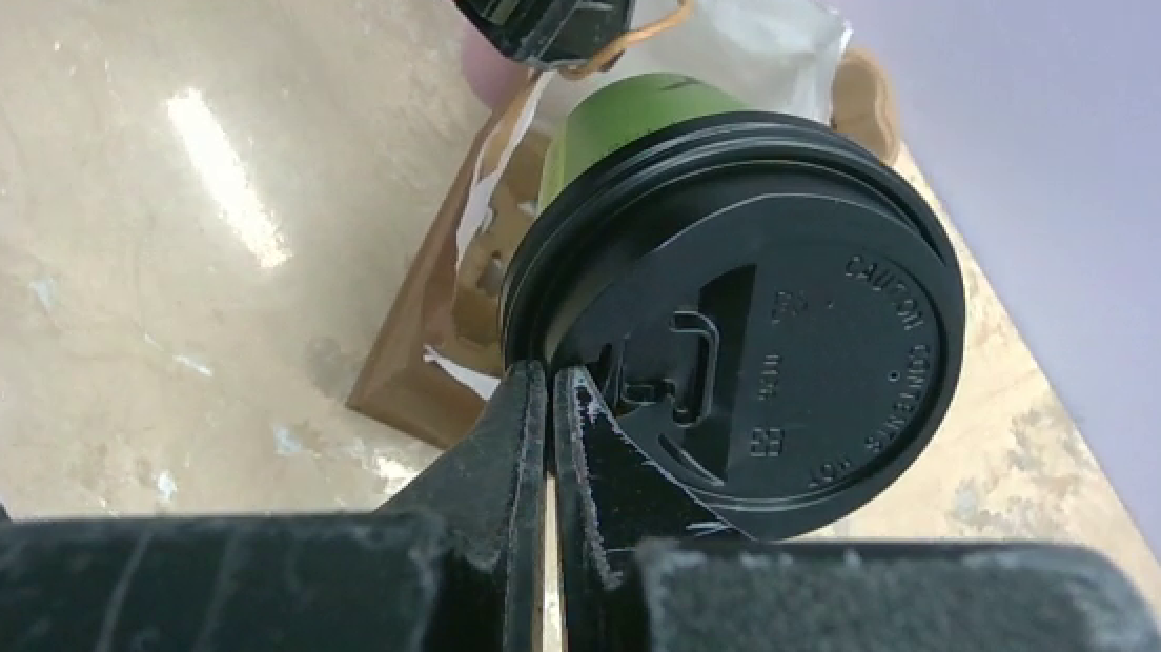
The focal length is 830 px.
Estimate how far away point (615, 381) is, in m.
0.14
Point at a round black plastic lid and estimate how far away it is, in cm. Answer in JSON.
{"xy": [749, 282], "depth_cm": 13.7}
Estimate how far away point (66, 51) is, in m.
0.50
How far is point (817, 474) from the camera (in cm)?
15.5
